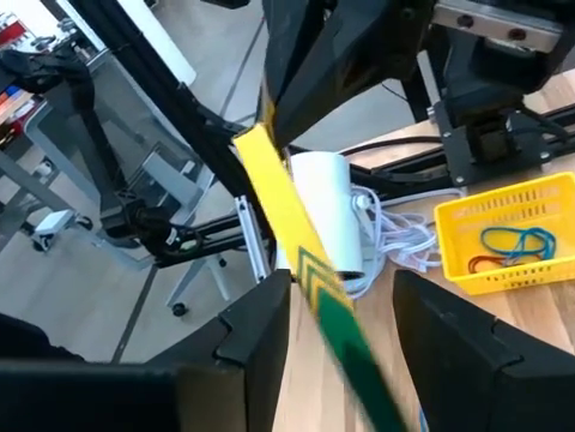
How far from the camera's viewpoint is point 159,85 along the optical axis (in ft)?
1.631

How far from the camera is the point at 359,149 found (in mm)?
715

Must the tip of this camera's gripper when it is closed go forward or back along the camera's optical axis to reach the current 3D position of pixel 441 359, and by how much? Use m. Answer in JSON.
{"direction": "back", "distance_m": 0.034}

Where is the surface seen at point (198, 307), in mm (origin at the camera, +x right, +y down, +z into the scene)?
(-430, 444, 1906)

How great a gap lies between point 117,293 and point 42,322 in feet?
2.163

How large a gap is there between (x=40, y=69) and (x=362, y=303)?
64.4 centimetres

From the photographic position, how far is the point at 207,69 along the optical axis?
4.247 m

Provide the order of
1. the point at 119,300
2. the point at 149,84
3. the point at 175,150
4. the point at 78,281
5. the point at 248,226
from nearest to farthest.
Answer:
1. the point at 149,84
2. the point at 248,226
3. the point at 175,150
4. the point at 119,300
5. the point at 78,281

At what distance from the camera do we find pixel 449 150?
22.32 inches

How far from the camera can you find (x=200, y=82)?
406.9cm

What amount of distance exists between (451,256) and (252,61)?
12.092ft

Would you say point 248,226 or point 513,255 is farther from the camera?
point 248,226

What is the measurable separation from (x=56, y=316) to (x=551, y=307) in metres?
2.823

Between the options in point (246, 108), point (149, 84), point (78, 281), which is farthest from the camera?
point (246, 108)

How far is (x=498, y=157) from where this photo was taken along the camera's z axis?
19.97 inches

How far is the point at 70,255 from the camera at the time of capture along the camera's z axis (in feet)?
10.060

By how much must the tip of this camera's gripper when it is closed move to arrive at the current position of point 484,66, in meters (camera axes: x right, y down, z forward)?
(0.073, -0.086, 0.061)

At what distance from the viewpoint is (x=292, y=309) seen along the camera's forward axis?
0.560 meters

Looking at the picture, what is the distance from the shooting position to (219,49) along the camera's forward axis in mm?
4482

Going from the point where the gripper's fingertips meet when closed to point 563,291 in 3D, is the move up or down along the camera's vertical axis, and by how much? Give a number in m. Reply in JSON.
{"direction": "down", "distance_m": 0.059}

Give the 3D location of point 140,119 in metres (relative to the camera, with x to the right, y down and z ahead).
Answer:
(-0.579, -0.382, 1.567)

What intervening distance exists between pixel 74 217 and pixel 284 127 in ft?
5.201

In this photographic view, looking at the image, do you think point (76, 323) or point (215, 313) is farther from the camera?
point (76, 323)

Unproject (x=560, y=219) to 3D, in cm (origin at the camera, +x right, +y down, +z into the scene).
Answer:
(31.6, 0.3, 43.3)

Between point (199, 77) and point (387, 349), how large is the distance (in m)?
4.232

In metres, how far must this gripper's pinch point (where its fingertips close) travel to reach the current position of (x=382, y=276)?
0.428

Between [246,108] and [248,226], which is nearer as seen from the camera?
[248,226]
